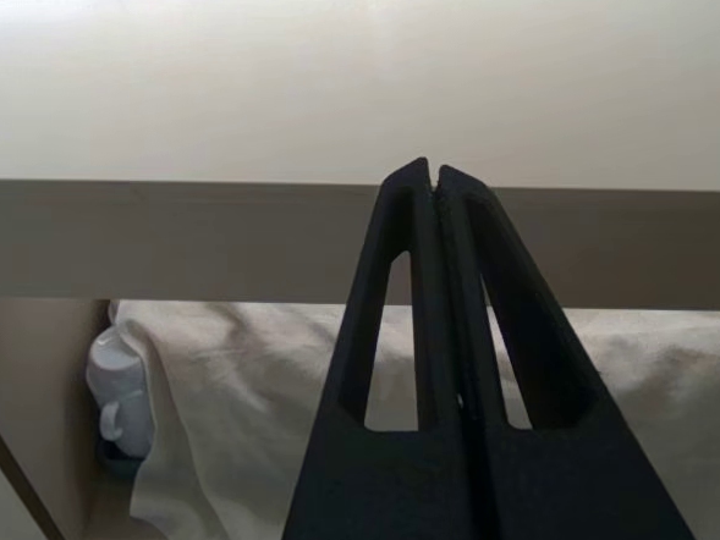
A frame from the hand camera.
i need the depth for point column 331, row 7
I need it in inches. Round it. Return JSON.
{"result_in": 21}
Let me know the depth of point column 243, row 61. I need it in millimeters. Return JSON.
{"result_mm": 483}
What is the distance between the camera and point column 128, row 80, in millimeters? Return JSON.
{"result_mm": 473}
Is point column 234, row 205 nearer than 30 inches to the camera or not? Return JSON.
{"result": true}
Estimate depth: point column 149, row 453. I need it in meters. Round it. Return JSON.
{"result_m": 0.77}
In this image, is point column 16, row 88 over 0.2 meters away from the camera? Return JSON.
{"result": true}
